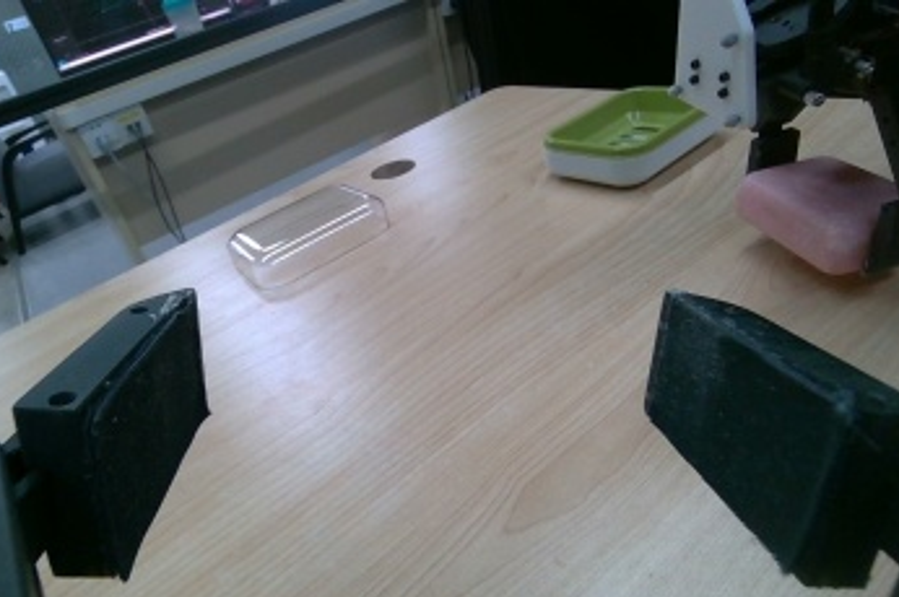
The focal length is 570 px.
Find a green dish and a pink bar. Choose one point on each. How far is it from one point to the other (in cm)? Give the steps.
Green dish: pixel (627, 128), depth ≈ 50.6 cm
Pink bar: pixel (817, 216), depth ≈ 26.8 cm
Offset across the image ≈ 12.1 cm
Depth offset = 50.6 - 26.8 = 23.8 cm
Straight-line distance = sqrt(offset across the image^2 + depth offset^2) = sqrt(12.1^2 + 23.8^2) = 26.7 cm
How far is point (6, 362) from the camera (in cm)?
49.7
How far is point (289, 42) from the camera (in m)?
1.583
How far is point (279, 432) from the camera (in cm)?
32.6
